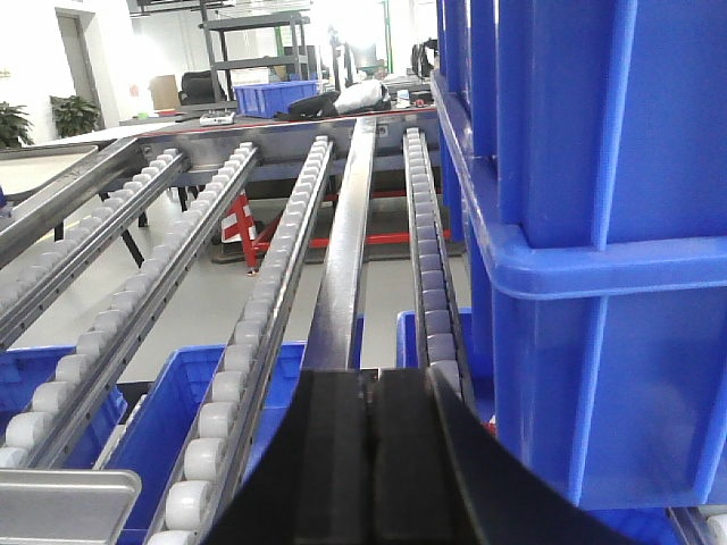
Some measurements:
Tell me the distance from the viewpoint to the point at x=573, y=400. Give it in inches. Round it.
10 in.

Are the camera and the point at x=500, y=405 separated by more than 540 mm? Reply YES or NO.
NO.

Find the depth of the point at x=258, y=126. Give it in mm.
1229 mm.

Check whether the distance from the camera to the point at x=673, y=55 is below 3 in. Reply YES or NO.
NO.

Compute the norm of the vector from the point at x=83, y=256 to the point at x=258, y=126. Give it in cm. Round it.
55 cm.

